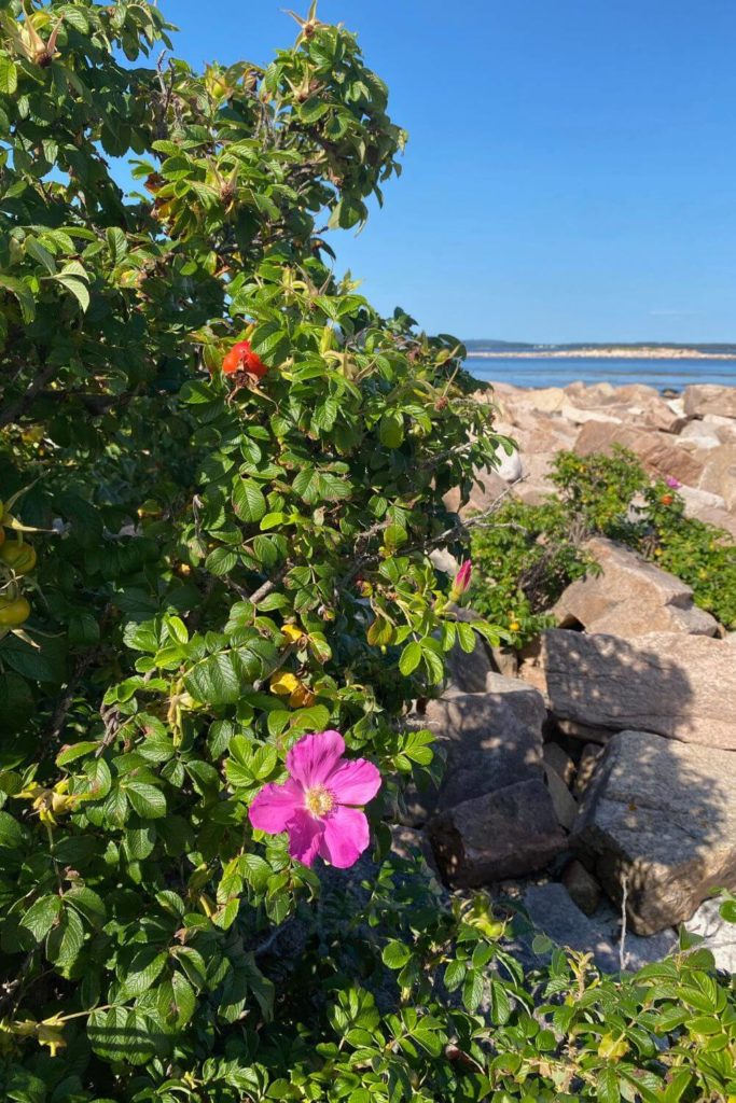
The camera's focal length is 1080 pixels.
closest between the green leaf @ x=122, y=1036 and the bare twig @ x=432, y=540 ... the green leaf
the small pink flower @ x=320, y=801_width ... 71 millimetres
